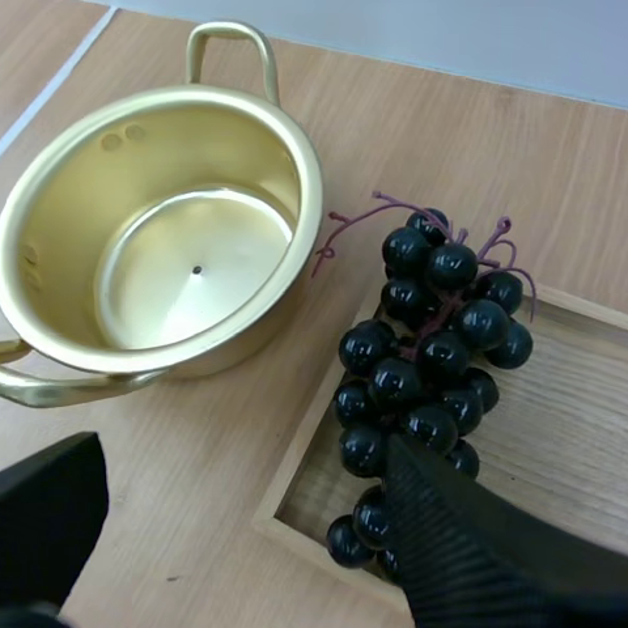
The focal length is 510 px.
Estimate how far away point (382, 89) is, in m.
0.344
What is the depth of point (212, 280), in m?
0.296
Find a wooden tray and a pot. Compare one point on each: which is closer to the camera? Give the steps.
Wooden tray: at (597, 438), depth ≈ 22.6 cm
Pot: at (156, 236), depth ≈ 31.3 cm
Depths: 22.6 < 31.3
Closer: wooden tray
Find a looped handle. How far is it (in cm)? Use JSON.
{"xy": [213, 29], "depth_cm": 26.2}
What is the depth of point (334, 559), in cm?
20.1
